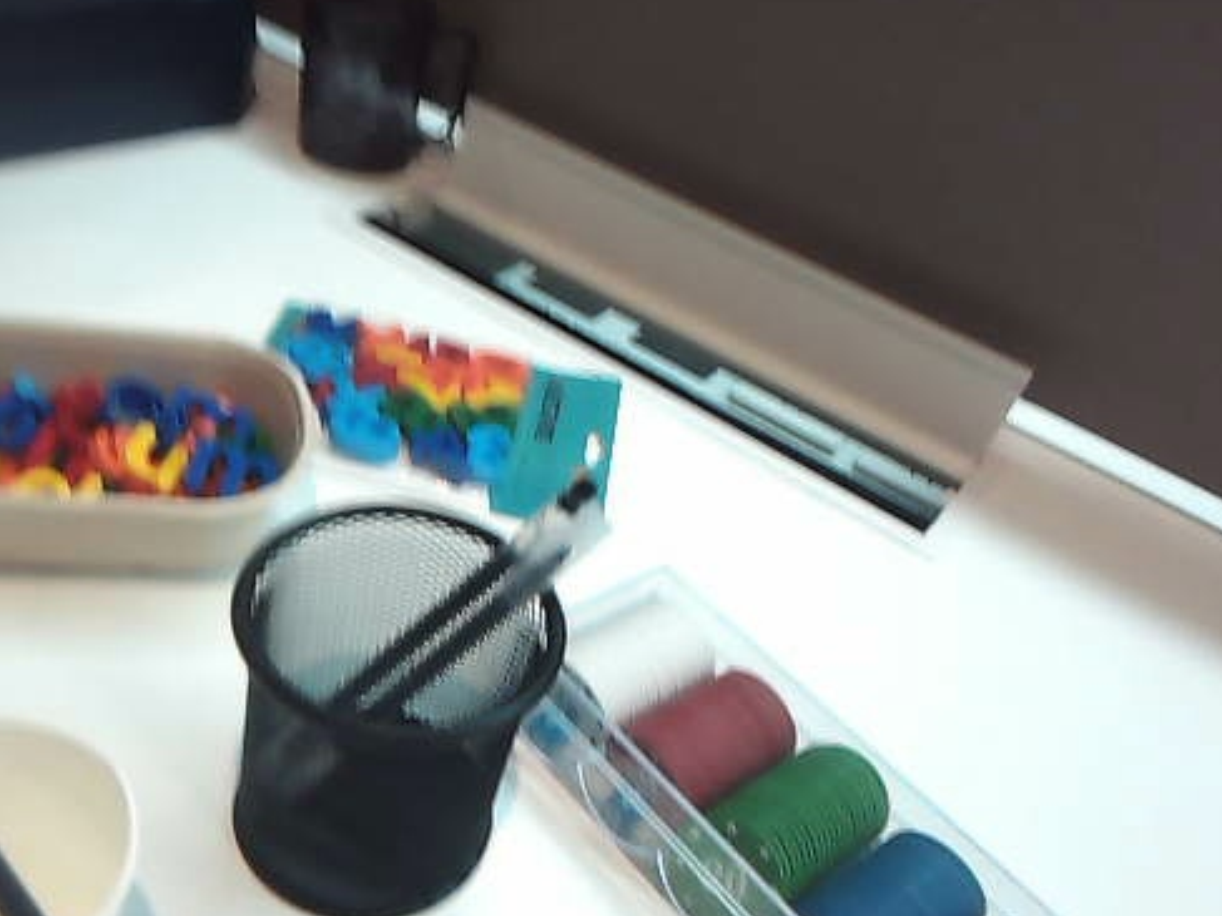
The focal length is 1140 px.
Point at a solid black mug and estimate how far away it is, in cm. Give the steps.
Location: (380, 51)
Edges: (304, 71), (469, 79)
Span in pixels = sqrt((469 - 304)**2 + (79 - 71)**2) = 165 px
Actual span ~ 10.1 cm
Depth = focal length * actual span / span in pixels = 1140 * 10.1 / 165 = 69.8 cm
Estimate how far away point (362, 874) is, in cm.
33.3
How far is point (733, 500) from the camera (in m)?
0.540
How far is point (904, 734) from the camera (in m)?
0.450
